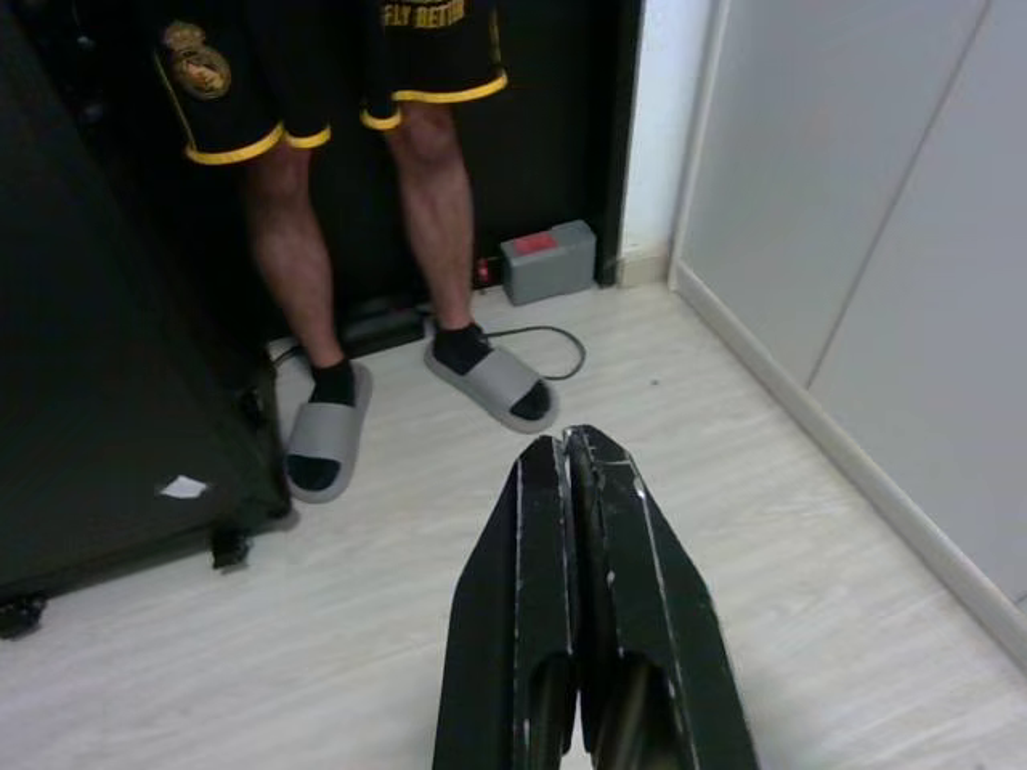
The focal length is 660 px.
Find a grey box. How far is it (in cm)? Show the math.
Position in the image: (551, 263)
Edge pixels: (504, 275), (594, 251)
Span in the image = √((594 − 504)² + (275 − 251)²) = 93 px
Physical span ≈ 17.5 cm
Distance from the camera = focal length × physical span ÷ span in the image = 660 × 17.5 ÷ 93 = 124.2 cm
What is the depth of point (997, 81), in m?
0.638
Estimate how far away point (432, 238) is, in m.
0.956
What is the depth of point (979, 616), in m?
0.827
